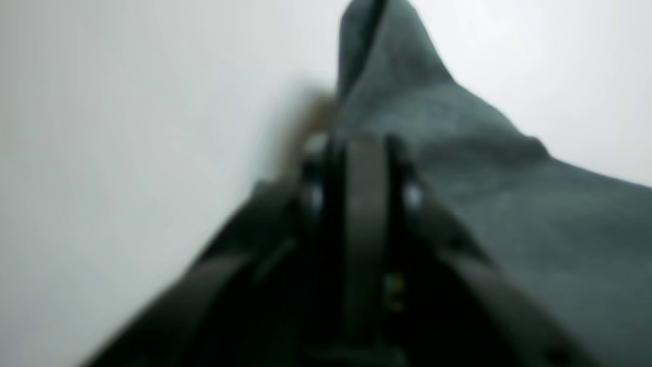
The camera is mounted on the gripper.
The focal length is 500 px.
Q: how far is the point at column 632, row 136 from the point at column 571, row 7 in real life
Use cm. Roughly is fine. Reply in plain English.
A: 5 centimetres
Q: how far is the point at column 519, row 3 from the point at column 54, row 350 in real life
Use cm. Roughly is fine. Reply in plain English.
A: 20 centimetres
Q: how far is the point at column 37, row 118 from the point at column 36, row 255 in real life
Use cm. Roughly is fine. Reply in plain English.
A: 5 centimetres
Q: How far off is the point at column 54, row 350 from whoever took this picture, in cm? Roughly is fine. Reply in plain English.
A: I'd say 17 centimetres.
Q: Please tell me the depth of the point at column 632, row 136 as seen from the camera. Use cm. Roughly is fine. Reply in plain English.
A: 17 centimetres from the camera.
